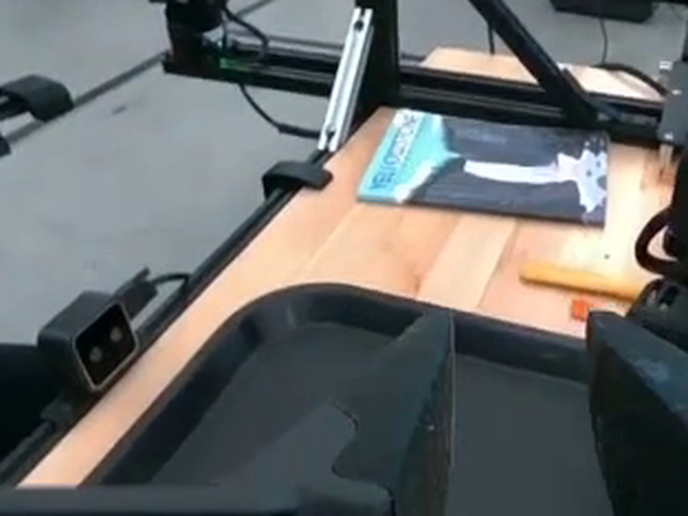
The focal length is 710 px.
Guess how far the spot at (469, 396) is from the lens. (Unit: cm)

43.9 centimeters

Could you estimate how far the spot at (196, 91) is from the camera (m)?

2.818 meters

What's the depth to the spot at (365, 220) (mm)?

604 millimeters

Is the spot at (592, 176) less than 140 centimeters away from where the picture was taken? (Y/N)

Y

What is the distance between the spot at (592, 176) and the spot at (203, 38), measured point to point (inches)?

19.7 inches

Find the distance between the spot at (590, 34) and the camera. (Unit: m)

2.827 meters

